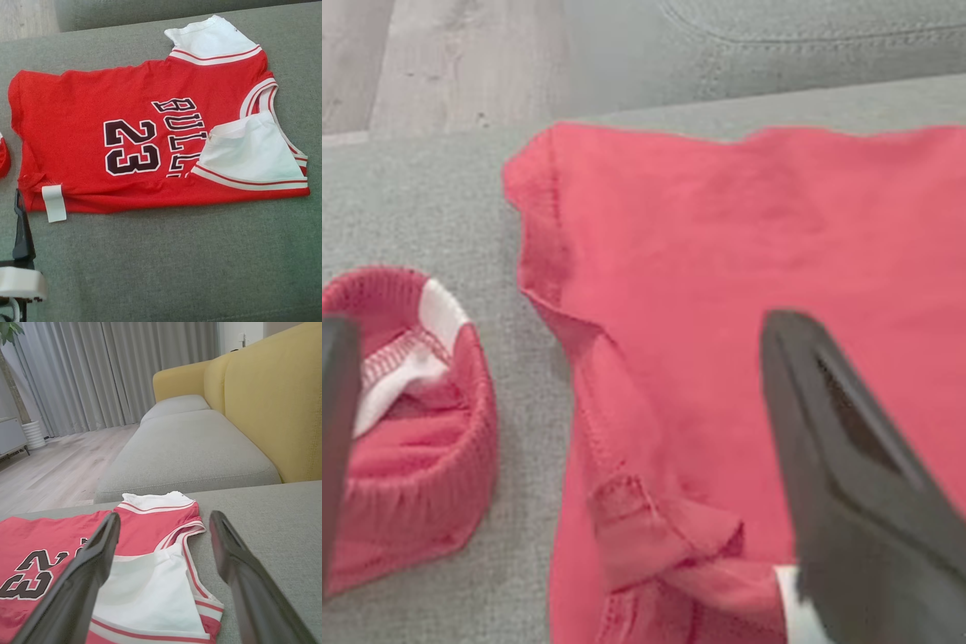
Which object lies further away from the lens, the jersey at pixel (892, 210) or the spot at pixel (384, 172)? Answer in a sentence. Seen from the camera, of the jersey at pixel (892, 210) and the spot at pixel (384, 172) the further one is the spot at pixel (384, 172).
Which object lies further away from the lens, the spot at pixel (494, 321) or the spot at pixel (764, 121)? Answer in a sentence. Seen from the camera, of the spot at pixel (494, 321) and the spot at pixel (764, 121) the further one is the spot at pixel (764, 121).
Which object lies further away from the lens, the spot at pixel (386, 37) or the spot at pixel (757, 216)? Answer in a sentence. Seen from the camera, of the spot at pixel (386, 37) and the spot at pixel (757, 216) the further one is the spot at pixel (386, 37).
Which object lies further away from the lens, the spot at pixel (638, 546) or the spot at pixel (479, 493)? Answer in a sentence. Seen from the camera, of the spot at pixel (638, 546) and the spot at pixel (479, 493) the further one is the spot at pixel (479, 493).
